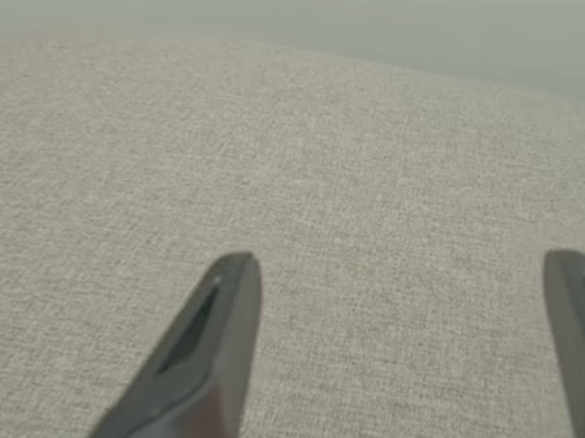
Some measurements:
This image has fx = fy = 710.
### In the actual world, pixel (456, 299) is how far from pixel (201, 141) (centimeters)? Digits only.
14.3

### In the actual world, pixel (151, 105) is how far from pixel (417, 76) (centimeters)? Digits only.
15.1

### In the actual world, pixel (182, 430) is how far from pixel (275, 83) (centimeters)? Digits only.
33.3

### So how far away from us is pixel (151, 105) in this picture (centimeters)? Digits only.
36.5

### is pixel (456, 299) more distant from the lens than pixel (417, 76)
No

### What is the depth value of pixel (201, 141) (centimeters)? Digits only.
33.3

### Compute the depth of pixel (476, 379) in camera coordinates. Use centimeters. Digits only.
22.1

